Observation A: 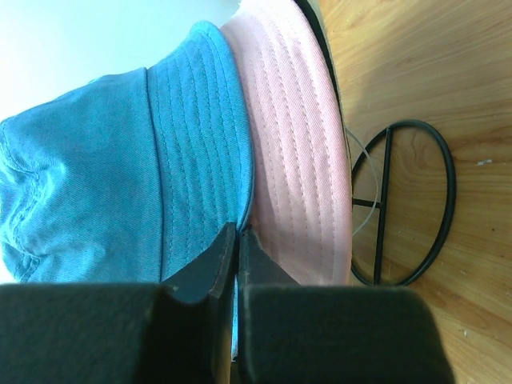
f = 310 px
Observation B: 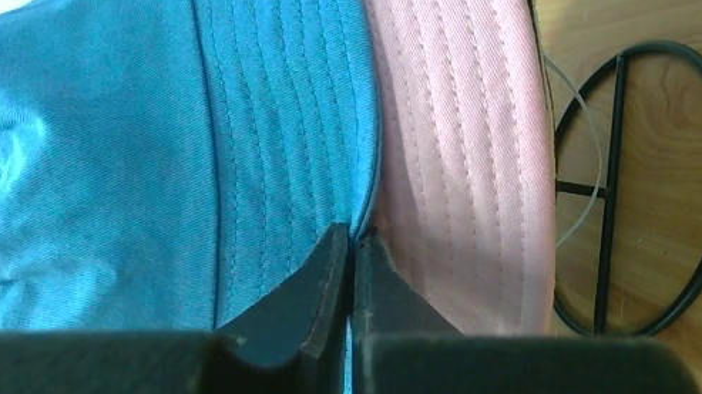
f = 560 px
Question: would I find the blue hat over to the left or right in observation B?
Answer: Left.

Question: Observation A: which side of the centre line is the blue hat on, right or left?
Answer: Left.

